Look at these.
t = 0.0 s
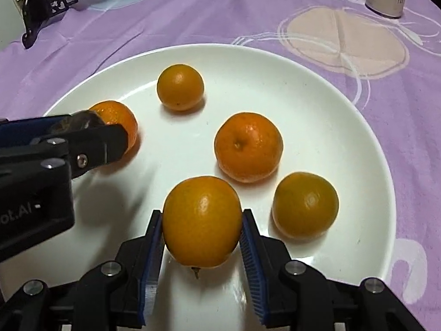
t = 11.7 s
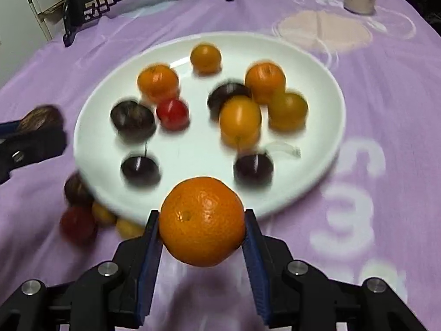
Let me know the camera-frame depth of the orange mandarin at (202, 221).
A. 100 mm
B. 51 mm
A.

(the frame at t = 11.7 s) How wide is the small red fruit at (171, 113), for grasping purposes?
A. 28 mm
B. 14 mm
A.

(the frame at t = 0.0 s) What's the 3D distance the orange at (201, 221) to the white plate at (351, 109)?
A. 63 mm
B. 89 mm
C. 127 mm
C.

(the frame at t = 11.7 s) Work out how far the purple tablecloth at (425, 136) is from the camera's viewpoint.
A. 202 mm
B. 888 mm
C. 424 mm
A.

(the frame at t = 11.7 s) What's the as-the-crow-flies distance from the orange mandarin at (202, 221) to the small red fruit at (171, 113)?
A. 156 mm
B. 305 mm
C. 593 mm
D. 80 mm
A.

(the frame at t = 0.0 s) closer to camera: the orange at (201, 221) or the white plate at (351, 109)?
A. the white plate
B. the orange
B.

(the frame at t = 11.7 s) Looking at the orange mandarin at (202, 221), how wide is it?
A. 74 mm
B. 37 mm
B.

